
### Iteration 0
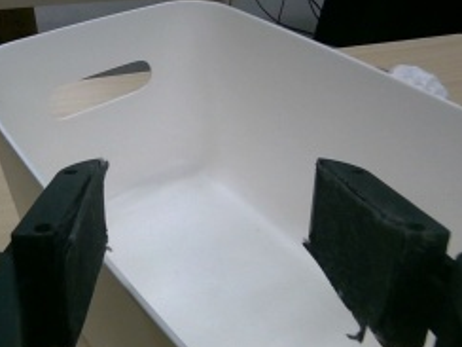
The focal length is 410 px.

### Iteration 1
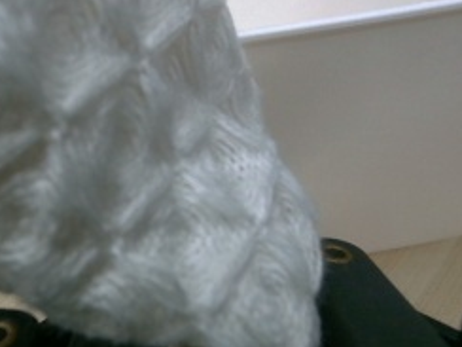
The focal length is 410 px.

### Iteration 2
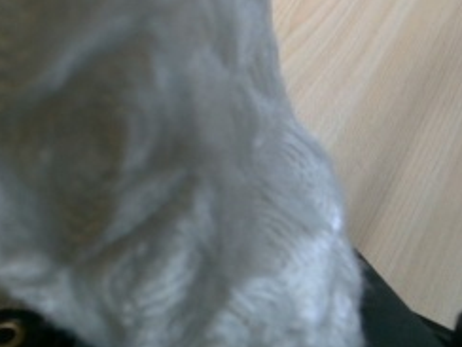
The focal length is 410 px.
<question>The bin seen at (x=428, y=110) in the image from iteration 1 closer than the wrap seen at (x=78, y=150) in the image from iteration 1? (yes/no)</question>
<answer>No</answer>
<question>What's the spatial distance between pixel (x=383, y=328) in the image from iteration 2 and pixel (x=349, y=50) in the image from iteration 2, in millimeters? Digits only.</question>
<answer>226</answer>
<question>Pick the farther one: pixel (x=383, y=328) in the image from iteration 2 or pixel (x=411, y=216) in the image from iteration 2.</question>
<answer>pixel (x=411, y=216) in the image from iteration 2</answer>
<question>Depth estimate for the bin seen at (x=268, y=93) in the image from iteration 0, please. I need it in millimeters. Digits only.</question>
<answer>300</answer>
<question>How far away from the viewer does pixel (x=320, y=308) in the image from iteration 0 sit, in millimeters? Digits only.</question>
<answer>286</answer>
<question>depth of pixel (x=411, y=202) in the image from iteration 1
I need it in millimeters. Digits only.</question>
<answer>179</answer>
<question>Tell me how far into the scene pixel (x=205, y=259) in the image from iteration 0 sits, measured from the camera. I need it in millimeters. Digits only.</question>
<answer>303</answer>
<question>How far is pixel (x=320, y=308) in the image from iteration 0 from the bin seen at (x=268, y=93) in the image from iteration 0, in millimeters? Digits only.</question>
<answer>151</answer>
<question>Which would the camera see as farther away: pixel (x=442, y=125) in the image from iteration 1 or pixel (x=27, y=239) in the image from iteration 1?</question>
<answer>pixel (x=442, y=125) in the image from iteration 1</answer>
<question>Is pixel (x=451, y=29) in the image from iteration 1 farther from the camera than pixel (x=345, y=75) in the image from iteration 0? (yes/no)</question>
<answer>No</answer>
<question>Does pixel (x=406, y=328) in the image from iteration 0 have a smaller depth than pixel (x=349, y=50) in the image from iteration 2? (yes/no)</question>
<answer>Yes</answer>
